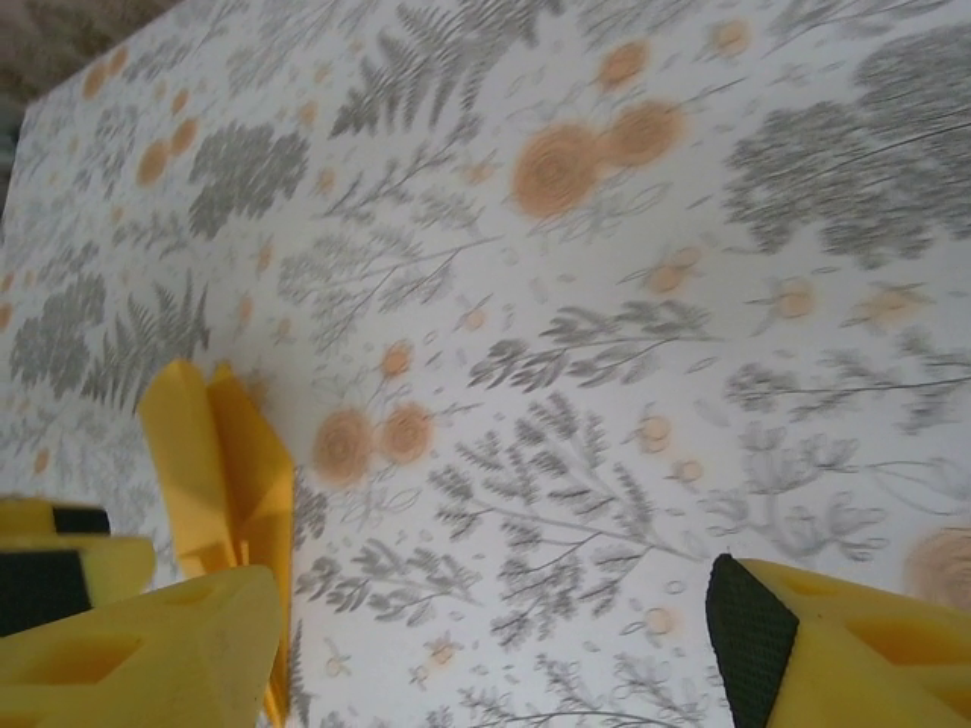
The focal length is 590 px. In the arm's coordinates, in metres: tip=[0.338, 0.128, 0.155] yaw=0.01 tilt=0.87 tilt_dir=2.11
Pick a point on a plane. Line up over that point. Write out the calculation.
Plane: pixel (229, 470)
Spot straight below the gripper: (699, 556)
Offset right in the picture ≈ -0.250 m
Offset up in the picture ≈ 0.046 m
Picture right, in the arm's axes = (cos(yaw), sin(yaw)) = (cos(0.01), sin(0.01)) = (1.000, 0.010)
Picture up, in the arm's axes = (-sin(yaw), cos(yaw)) = (-0.010, 1.000)
Move = offset right * picture right + offset up * picture up = -0.250 * (1.000, 0.010) + 0.046 * (-0.010, 1.000) = (-0.250, 0.043) m
Target = tip + move = (0.338, 0.128) + (-0.250, 0.043) = (0.088, 0.171) m
Length of the move = sqrt((-0.250)^2 + 0.043^2) = 0.254 m
Lined up already (within 0.02 m)? 0.254 >= 0.02, so no
